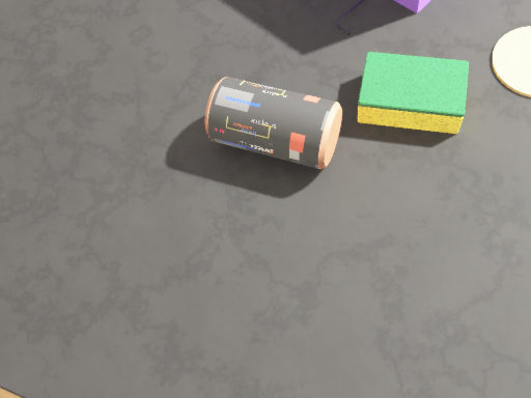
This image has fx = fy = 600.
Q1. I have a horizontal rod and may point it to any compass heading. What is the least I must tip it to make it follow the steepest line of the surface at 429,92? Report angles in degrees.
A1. 0°.

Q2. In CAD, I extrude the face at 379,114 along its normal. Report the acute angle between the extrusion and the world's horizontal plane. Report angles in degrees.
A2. 1°.

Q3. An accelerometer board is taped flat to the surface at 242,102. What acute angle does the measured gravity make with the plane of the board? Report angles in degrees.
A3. 79°.

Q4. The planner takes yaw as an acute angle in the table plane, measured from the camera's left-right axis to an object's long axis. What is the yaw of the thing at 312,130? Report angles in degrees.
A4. 20°.

